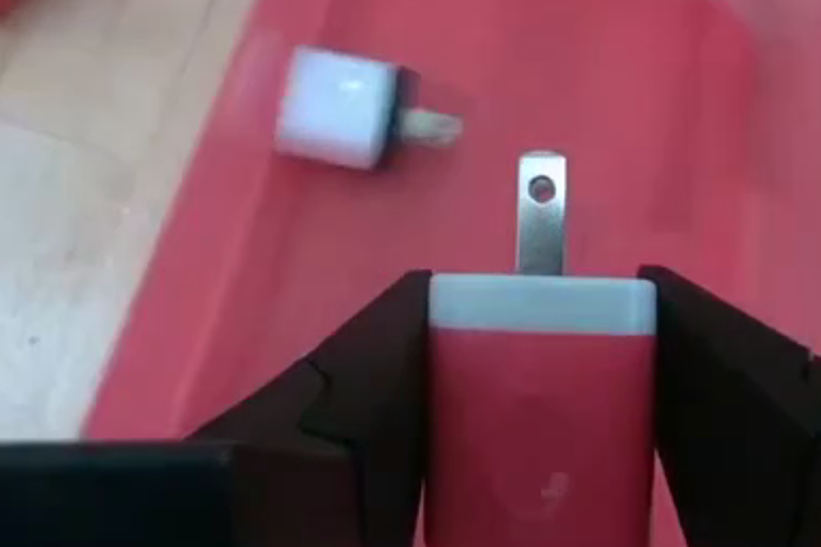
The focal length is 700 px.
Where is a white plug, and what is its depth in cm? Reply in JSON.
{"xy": [341, 110], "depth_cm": 19.3}
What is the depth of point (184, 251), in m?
0.196
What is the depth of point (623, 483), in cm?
8.3
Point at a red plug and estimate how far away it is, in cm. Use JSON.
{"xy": [541, 409], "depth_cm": 8.4}
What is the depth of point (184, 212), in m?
0.199
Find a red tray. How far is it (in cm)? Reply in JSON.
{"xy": [753, 110], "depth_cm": 27.3}
